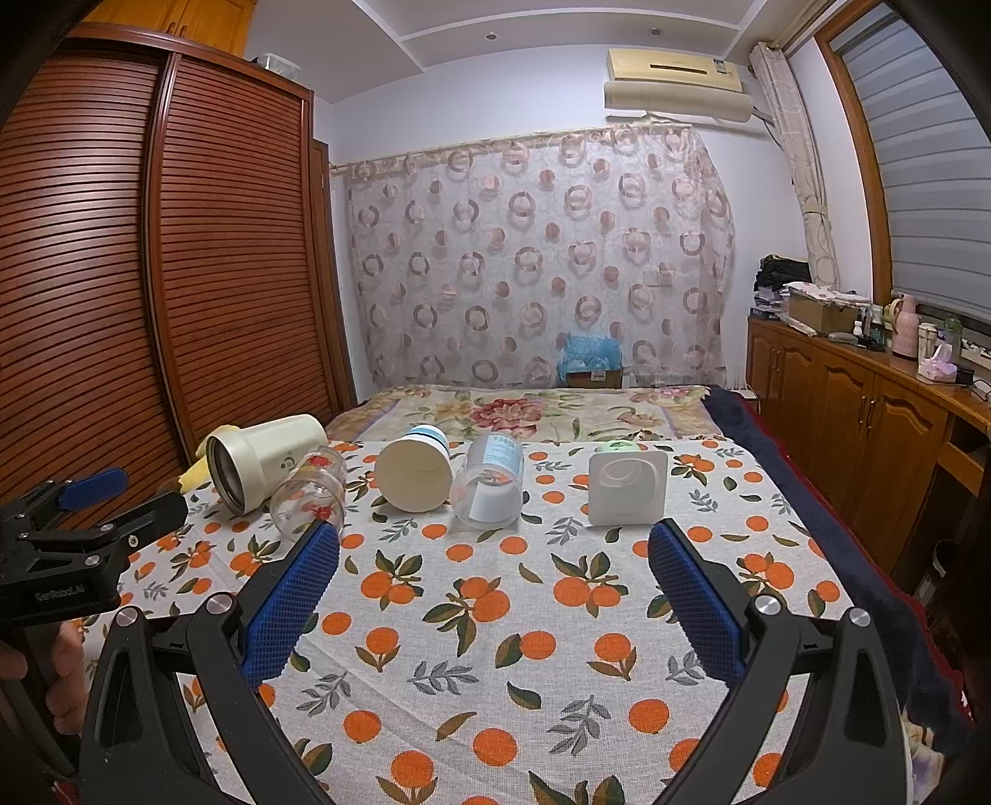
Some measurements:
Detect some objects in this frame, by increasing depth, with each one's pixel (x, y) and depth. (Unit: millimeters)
- white cylindrical container: [246, 465], 317 mm
- white cylindrical container: [414, 473], 328 mm
- white cylindrical container: [486, 493], 348 mm
- wooden cabinet: [796, 356], 1347 mm
- cardboard box: [610, 379], 1955 mm
- blue plastic bag: [580, 353], 2091 mm

